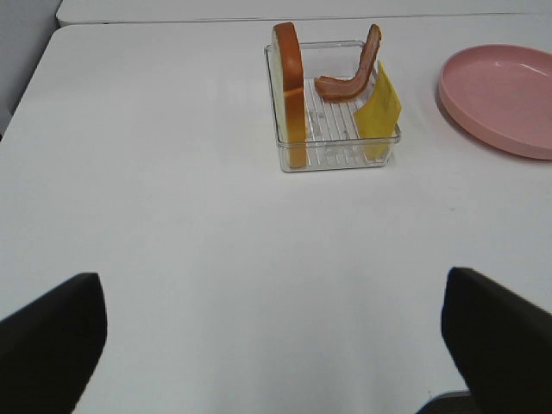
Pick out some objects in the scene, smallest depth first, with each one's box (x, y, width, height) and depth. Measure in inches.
- clear plastic basket: [265, 41, 136, 131], 20.6 in
- brown sausage: [315, 24, 66, 78], 22.2 in
- pink plate: [439, 45, 113, 115], 22.4 in

